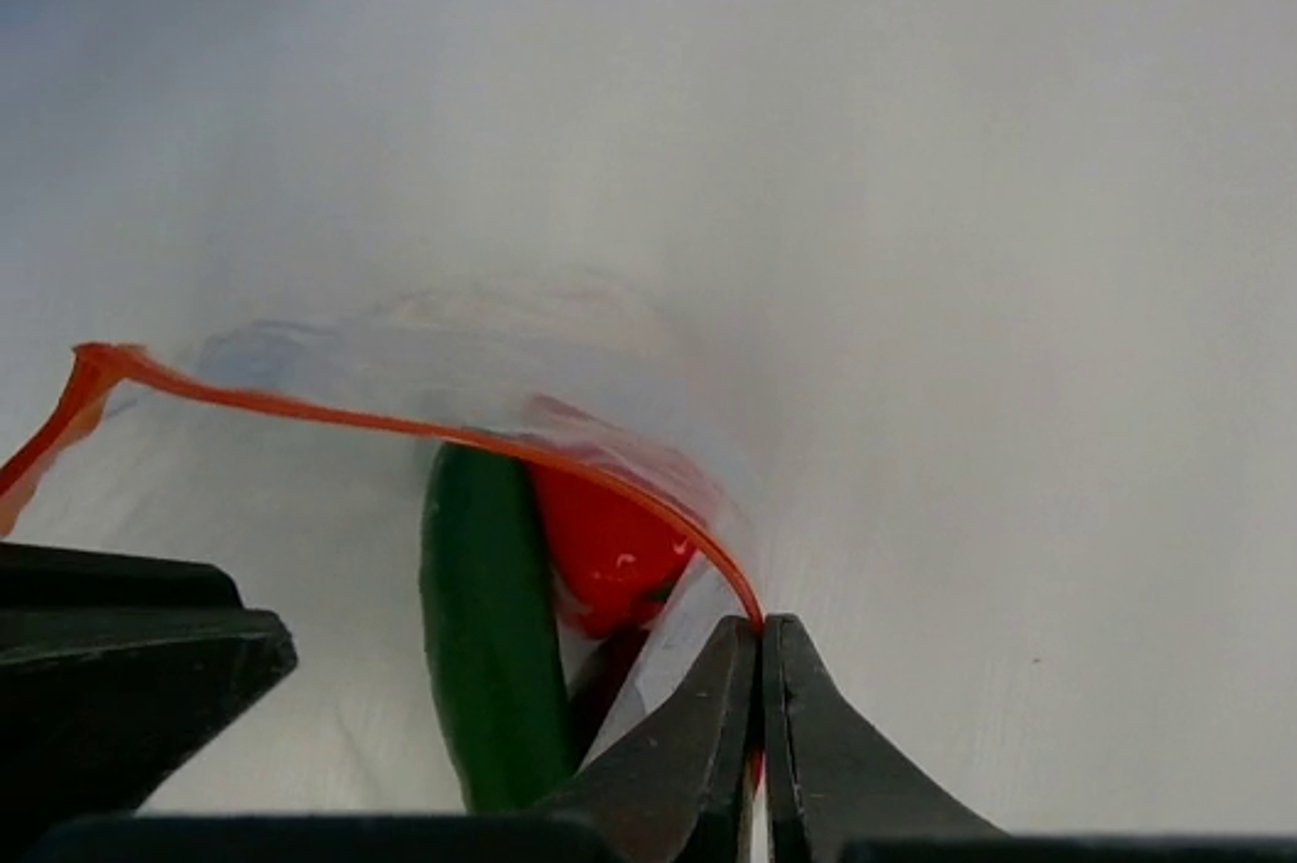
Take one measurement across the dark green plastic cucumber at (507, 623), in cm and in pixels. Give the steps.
Physical span ~ 4.3 cm
Endpoints: (426, 634), (552, 618)
Apparent span = sqrt((552 - 426)**2 + (634 - 618)**2) = 127 px
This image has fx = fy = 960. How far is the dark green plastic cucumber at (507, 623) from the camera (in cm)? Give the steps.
Distance from the camera = focal length * physical span / apparent span = 960 * 4.3 / 127 = 32.5 cm
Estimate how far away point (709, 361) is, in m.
0.410
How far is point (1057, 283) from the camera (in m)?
0.458
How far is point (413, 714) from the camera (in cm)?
37.4
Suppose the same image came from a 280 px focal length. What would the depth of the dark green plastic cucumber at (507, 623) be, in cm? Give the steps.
Distance from the camera = focal length * physical span / apparent span = 280 * 4.3 / 127 = 9.5 cm
